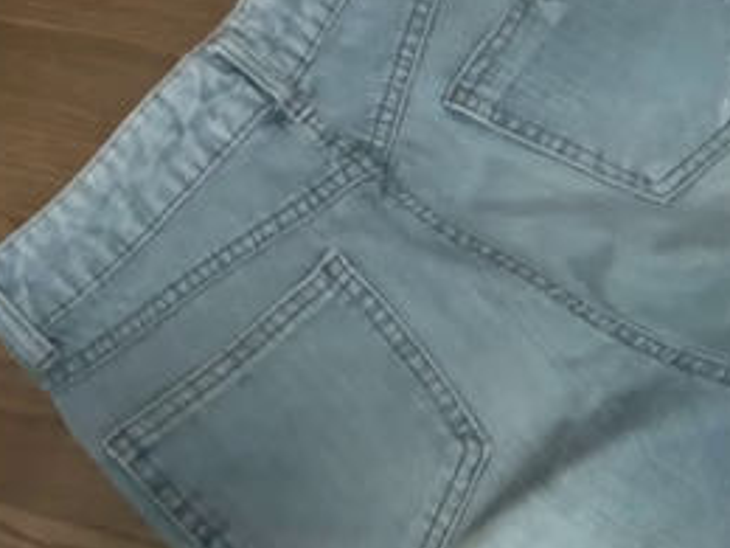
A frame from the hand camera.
depth reading for the surface at [226, 198] = 16 in
the surface at [71, 113] range from camera = 16 in
the surface at [301, 406] distance from viewpoint = 16 in
the surface at [644, 299] depth from viewpoint = 17 in
the surface at [43, 82] range from camera = 16 in
the surface at [242, 161] camera range = 16 in
the surface at [195, 518] range from camera = 16 in
